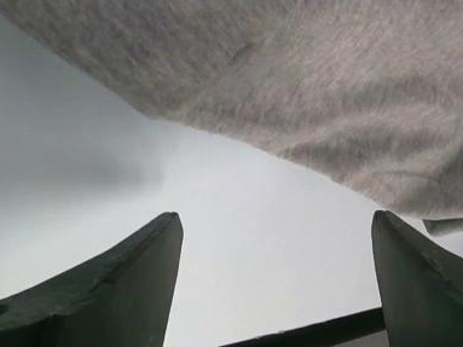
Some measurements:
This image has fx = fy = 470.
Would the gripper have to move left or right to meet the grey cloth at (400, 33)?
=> Right
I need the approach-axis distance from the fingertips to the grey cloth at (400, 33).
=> 62 mm
